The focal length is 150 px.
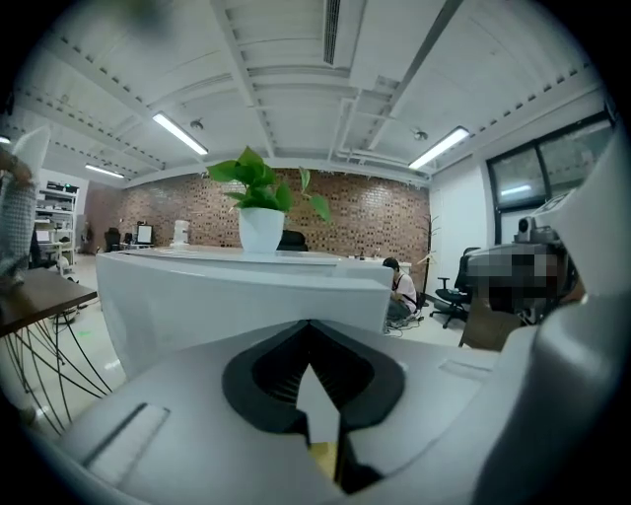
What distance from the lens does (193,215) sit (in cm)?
278.2

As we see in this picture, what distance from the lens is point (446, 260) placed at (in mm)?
2439

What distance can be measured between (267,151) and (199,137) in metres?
1.464

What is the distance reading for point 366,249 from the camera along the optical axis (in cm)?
293.4

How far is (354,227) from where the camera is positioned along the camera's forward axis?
9.546 ft

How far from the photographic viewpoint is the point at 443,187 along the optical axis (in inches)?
97.03

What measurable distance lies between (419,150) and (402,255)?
2.214 metres

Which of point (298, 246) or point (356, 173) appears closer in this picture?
point (298, 246)

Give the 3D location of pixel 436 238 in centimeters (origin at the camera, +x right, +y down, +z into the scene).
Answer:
(268.0, -27.7, 272.6)

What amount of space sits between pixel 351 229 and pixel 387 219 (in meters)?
0.839

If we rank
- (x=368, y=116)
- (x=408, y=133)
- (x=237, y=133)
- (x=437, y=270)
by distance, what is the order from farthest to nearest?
1. (x=437, y=270)
2. (x=237, y=133)
3. (x=408, y=133)
4. (x=368, y=116)

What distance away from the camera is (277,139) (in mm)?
2488

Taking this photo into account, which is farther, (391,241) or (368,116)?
(391,241)

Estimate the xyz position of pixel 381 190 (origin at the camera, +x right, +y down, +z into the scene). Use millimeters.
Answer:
(1427, -1279, 2891)

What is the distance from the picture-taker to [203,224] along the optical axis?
280.0cm

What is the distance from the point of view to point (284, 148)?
2783 mm

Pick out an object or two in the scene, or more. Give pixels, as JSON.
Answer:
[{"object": "white door panel", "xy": [237, 295]}]

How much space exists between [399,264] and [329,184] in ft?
6.757
